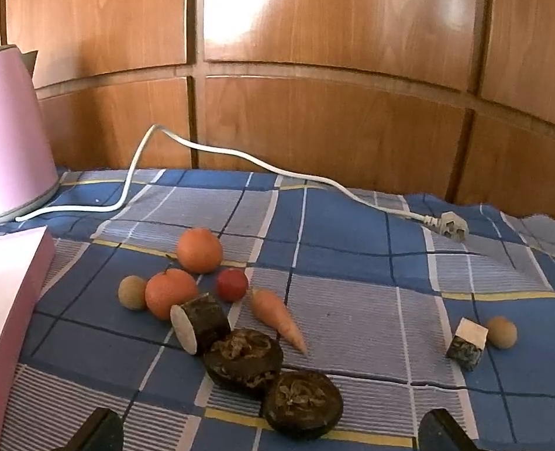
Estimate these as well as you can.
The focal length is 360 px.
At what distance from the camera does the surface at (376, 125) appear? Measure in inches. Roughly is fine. Close to 19 inches.
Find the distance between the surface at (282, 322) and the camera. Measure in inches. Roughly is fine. Roughly 10 inches from the viewpoint.
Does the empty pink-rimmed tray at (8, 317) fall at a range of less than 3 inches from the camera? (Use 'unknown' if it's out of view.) No.
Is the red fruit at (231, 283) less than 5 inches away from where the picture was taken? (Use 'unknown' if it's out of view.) No.
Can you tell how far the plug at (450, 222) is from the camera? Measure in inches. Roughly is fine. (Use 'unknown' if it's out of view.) Estimated at 15 inches.
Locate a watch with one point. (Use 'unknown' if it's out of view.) unknown
